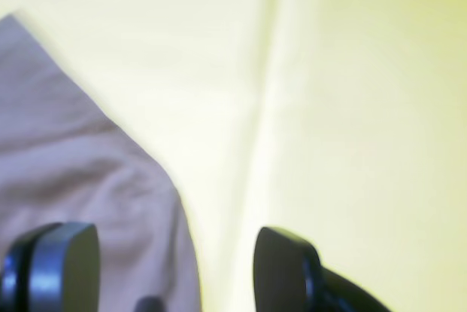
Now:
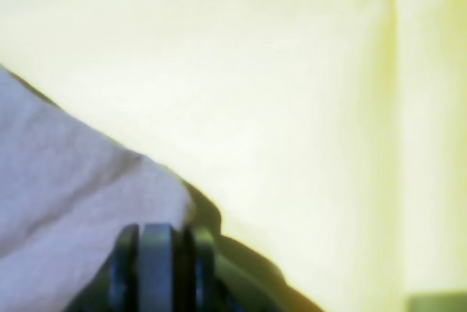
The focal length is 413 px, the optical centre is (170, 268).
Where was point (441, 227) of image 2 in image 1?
[266, 212]
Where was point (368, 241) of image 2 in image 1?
[232, 211]
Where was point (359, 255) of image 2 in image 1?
[226, 217]
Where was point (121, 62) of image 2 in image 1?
[109, 69]
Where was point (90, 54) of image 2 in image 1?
[88, 55]
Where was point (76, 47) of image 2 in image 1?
[78, 46]
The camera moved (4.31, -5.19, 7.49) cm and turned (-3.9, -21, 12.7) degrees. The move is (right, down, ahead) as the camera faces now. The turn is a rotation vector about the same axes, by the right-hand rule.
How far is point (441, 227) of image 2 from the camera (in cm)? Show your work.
In image 1: (266, 212)
Lens distortion: small
Without the rotation = (266, 212) rotated by (3.9, 21, -12.7) degrees = (429, 128)
Parallax in y = 128 − 227 = -99 px
Pixels from centre = 128 − 268 = -140 px
Depth = (focal length × move down − pixels from centre × move ahead) / parallax = (413 × (-5.19) − (-140) × 7.49) / (-99) = (-2143.47 − (-1048.6)) / (-99) = -1094.87 / (-99) = 11.1 cm
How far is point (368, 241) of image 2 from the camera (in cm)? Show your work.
In image 1: (232, 211)
Lens distortion: small
Without the rotation = (232, 211) rotated by (3.9, 21, -12.7) degrees = (384, 140)
Parallax in y = 140 − 241 = -101 px
Pixels from centre = 140 − 268 = -128 px
Depth = (focal length × move down − pixels from centre × move ahead) / parallax = (413 × (-5.19) − (-128) × 7.49) / (-101) = (-2143.47 − (-958.72)) / (-101) = -1184.75 / (-101) = 11.7 cm
